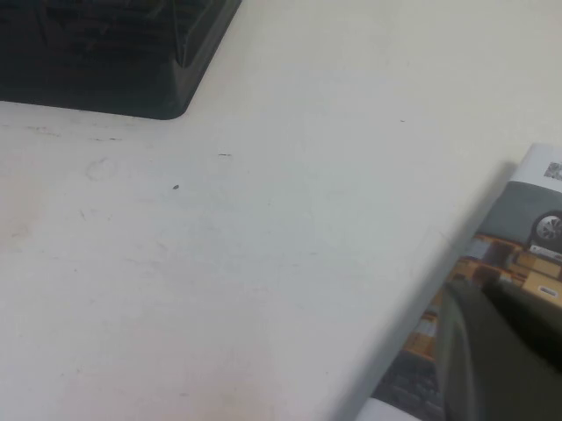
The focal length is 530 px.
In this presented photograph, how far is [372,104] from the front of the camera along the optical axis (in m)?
0.422

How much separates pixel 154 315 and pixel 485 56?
1.291ft

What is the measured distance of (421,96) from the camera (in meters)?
0.433

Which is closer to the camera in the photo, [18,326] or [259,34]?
[18,326]

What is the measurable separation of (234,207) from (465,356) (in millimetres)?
238

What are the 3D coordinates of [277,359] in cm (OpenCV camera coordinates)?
(0.2, 6.6, 24.6)

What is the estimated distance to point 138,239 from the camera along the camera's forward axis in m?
0.301

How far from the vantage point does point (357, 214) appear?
32.2 centimetres

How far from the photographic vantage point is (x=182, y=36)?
36.5 cm

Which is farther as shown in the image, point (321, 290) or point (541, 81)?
point (541, 81)

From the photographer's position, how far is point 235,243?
30.1 cm

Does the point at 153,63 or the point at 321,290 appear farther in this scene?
the point at 153,63

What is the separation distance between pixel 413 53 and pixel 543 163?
0.211m

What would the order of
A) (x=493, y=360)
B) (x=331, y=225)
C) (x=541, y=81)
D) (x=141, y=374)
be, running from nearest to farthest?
(x=493, y=360) → (x=141, y=374) → (x=331, y=225) → (x=541, y=81)

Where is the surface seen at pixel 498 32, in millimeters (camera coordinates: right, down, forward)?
(224, -185, 534)

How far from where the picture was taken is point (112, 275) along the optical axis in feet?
0.921

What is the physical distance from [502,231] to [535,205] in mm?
30

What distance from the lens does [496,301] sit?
102 millimetres

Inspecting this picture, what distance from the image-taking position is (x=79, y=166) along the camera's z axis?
34.9cm

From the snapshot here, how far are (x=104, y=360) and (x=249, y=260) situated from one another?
0.090 metres

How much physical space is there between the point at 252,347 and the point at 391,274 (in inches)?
3.46

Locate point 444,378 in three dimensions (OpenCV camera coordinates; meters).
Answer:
(0.036, 0.034, 0.112)

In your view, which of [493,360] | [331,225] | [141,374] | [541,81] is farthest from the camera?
[541,81]
